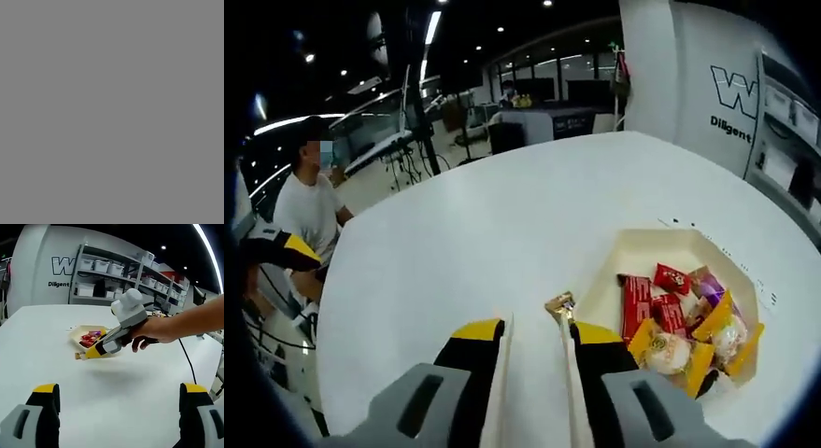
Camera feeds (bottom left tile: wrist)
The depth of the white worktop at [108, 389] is 25.1 centimetres.
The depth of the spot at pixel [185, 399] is 6.5 centimetres.
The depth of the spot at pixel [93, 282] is 249.8 centimetres.
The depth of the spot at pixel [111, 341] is 23.9 centimetres.
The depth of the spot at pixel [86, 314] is 79.4 centimetres.
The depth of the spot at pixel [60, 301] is 233.8 centimetres.
